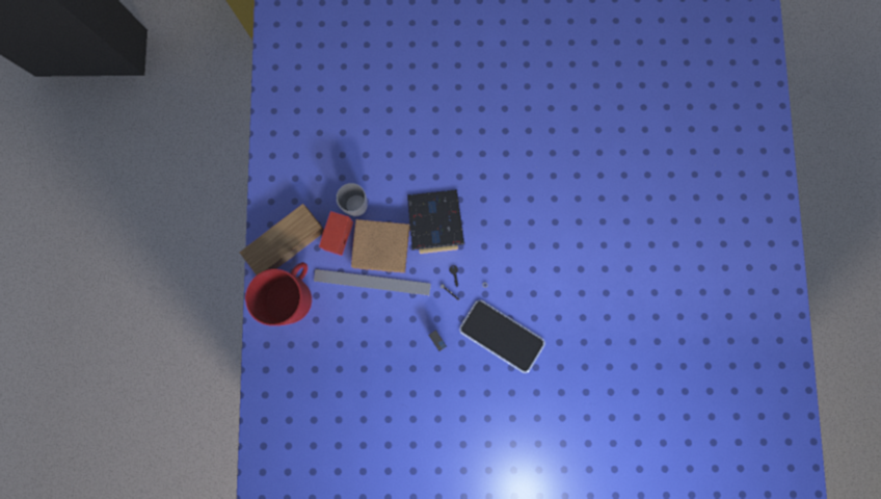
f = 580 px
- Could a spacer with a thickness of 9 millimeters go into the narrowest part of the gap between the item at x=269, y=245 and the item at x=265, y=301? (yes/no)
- yes
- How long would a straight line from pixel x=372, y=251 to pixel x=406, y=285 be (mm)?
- about 93 millimeters
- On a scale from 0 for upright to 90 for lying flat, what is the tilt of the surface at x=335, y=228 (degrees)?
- about 90°
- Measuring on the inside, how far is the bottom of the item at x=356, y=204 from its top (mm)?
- about 65 millimeters
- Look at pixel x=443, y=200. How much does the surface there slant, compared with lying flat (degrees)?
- about 22°
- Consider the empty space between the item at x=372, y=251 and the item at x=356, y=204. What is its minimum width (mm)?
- about 8 millimeters
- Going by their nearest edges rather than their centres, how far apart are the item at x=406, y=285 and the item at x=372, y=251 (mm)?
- about 11 millimeters
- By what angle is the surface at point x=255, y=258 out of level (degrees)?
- about 0°
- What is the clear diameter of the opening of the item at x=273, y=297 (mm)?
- about 93 millimeters
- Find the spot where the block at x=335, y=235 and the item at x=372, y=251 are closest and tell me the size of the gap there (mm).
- about 10 millimeters
